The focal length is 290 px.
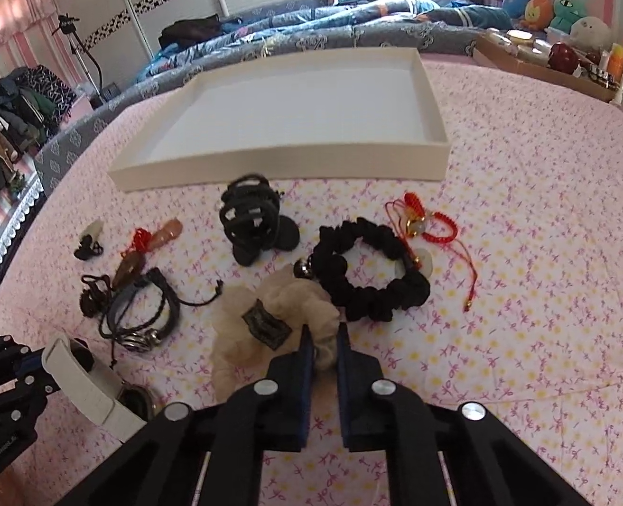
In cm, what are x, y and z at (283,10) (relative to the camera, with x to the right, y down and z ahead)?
(-24.0, -192.2, 171.5)

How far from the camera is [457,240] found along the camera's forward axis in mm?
169

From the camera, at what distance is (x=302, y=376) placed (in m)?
0.085

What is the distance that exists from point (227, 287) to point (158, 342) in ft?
0.191

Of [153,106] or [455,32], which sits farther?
[455,32]

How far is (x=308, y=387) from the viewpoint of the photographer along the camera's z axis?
8.2 centimetres

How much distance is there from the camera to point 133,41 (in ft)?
6.601

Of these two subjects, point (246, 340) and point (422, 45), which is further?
point (422, 45)

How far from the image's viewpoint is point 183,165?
23.3 cm

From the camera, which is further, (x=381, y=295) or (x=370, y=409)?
(x=381, y=295)

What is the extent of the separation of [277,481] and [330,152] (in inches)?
8.12

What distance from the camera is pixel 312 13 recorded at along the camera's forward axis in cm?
112.9

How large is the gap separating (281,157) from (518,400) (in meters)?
0.221

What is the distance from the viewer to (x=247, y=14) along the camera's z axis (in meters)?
1.793

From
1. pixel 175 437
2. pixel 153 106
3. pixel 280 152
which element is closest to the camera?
pixel 175 437

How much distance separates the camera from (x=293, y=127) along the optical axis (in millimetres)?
276

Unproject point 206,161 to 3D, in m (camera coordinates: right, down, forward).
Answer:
(-0.088, -0.077, 0.225)

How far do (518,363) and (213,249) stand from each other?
0.209 meters

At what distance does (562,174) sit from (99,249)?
44.1 cm

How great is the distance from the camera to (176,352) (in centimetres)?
16.2

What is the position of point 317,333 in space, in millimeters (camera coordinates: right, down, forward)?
(2, 31, 111)

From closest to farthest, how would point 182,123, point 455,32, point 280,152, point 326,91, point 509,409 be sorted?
point 509,409
point 280,152
point 326,91
point 182,123
point 455,32

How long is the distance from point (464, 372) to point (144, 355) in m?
0.193
